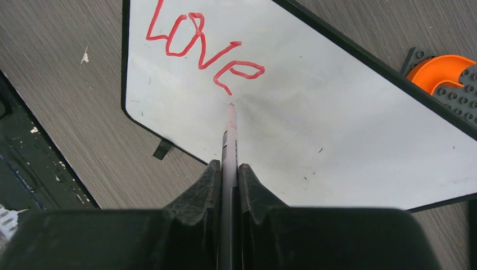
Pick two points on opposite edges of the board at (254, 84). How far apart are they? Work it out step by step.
Real size ≈ 29.9 cm
Endpoints: (124, 19), (471, 193)
Apparent size = √((471 - 124)² + (193 - 19)²) = 388 px
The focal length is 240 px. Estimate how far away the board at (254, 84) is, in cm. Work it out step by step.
Distance = focal length · real size / apparent size = 240 · 29.9 / 388 = 18.5 cm
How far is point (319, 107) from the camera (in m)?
0.177
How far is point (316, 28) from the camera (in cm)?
14.0
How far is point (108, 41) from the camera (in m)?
0.304
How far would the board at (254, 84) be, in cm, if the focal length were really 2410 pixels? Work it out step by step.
Distance = focal length · real size / apparent size = 2410 · 29.9 / 388 = 185.7 cm
